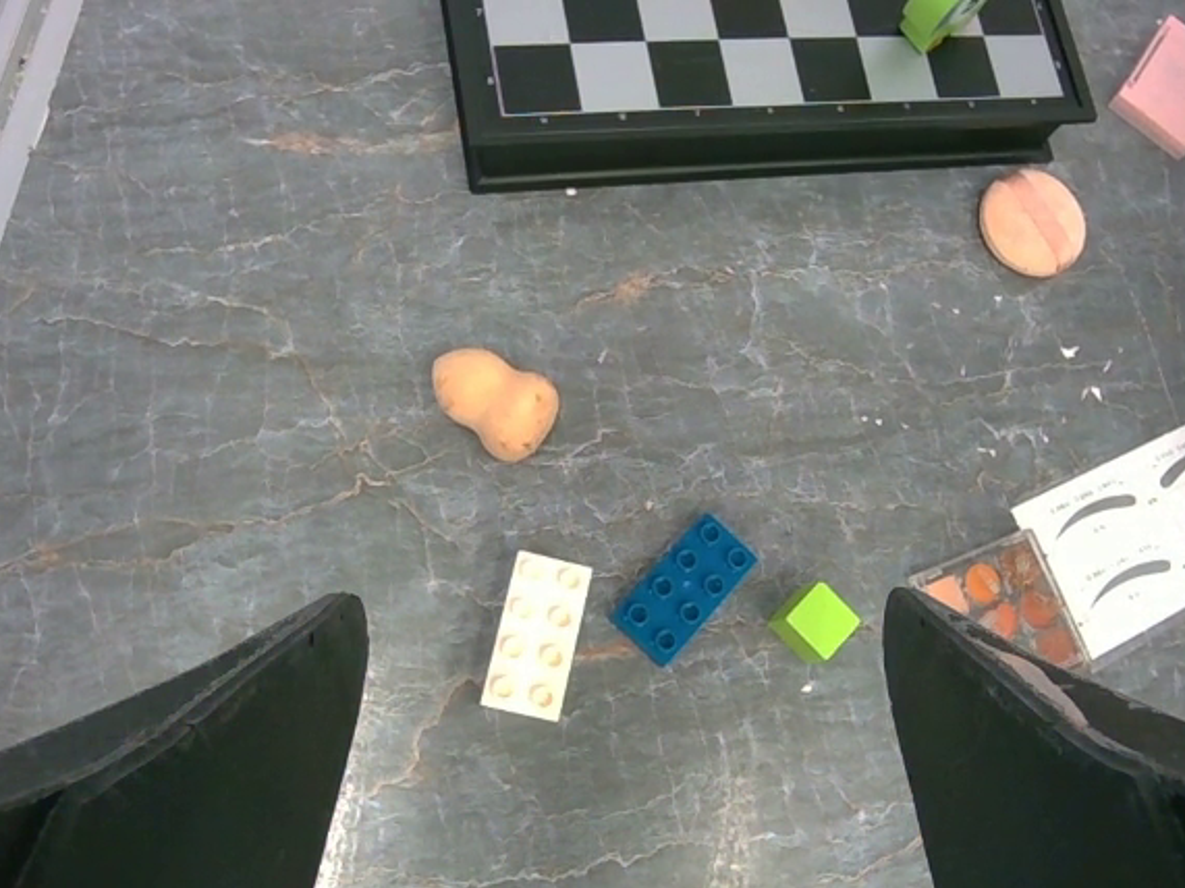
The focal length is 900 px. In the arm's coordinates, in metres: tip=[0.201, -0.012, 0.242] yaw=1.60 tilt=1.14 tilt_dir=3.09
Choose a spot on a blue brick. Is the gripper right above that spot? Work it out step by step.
Blue brick: pixel (694, 575)
Where the gripper would land: (531, 683)
Gap right in the picture: about 0.070 m
Gap up in the picture: about 0.046 m
Picture right, in the arm's axes = (cos(yaw), sin(yaw)) = (cos(1.60), sin(1.60)) = (-0.029, 1.000)
Picture up, in the arm's axes = (-sin(yaw), cos(yaw)) = (-1.000, -0.029)
Move = gap right * picture right + gap up * picture up = 0.070 * (-0.029, 1.000) + 0.046 * (-1.000, -0.029) = (-0.048, 0.069) m
New position = tip + move = (0.201, -0.012) + (-0.048, 0.069) = (0.153, 0.057) m
Distance to move = sqrt((-0.048)^2 + 0.069^2) = 0.084 m
Lined up (within 0.02 m)? 0.084 >= 0.02, so no
